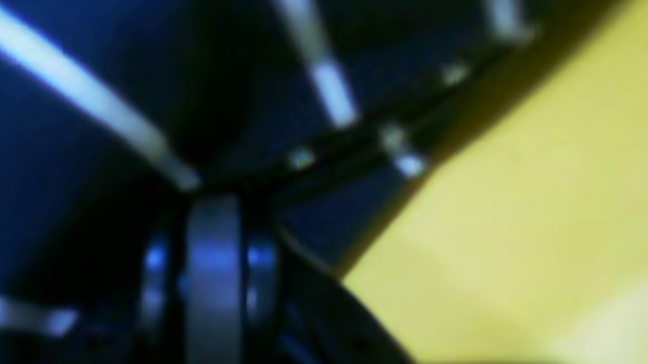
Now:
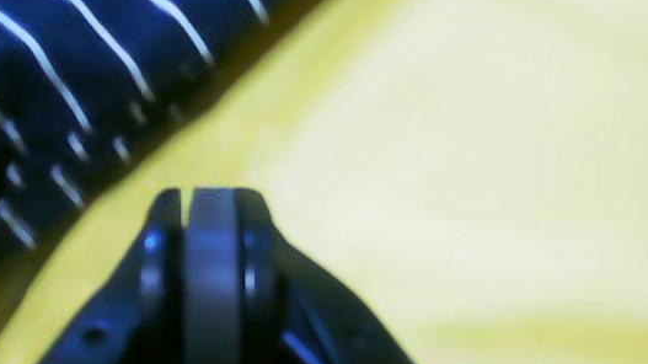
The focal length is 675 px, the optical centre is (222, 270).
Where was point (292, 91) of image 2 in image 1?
[621, 328]
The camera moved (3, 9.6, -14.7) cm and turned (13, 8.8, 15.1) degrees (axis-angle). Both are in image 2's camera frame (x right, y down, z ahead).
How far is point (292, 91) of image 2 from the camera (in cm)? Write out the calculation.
In image 1: (621, 328)
Lens distortion: small
Corrected for the turn = (621, 328) rotated by (-13, -8.8, -15.1) degrees = (522, 386)
Disparity in y = 386 - 91 = 295 px
Pixels from centre = 386 - 270 = 116 px
Depth = (focal length * move down - pixels from centre * move ahead) / disparity = (675 * 9.6 - 116 * (-14.7)) / 295 = (6480 - (-1705.2)) / 295 = 8185.2 / 295 = 27.7 cm
